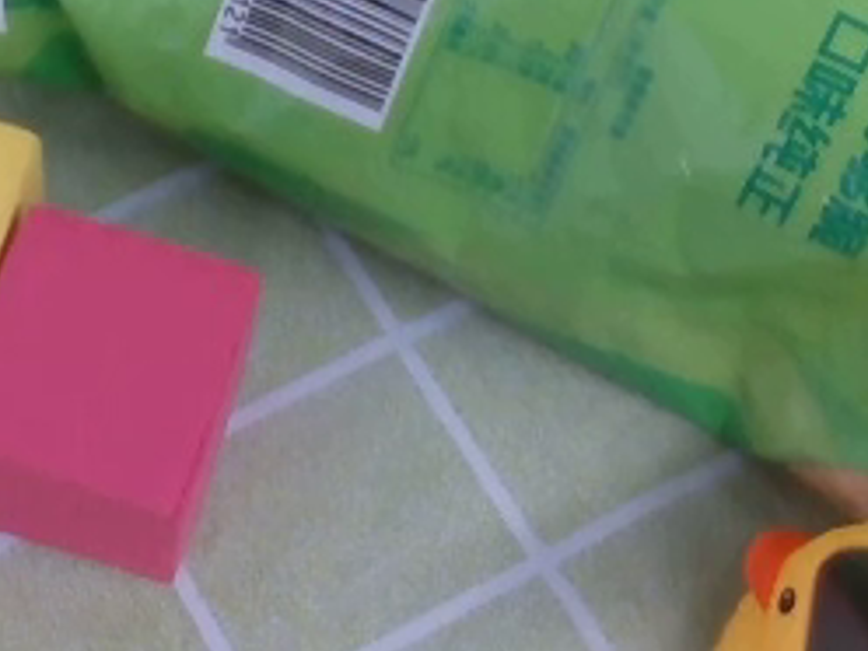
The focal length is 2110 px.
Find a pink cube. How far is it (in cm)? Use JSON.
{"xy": [103, 365], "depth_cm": 29.6}
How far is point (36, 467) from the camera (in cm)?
29.0
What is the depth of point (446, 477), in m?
0.33
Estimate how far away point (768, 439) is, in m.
0.32
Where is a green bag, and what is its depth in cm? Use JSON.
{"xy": [764, 8], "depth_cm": 29.2}
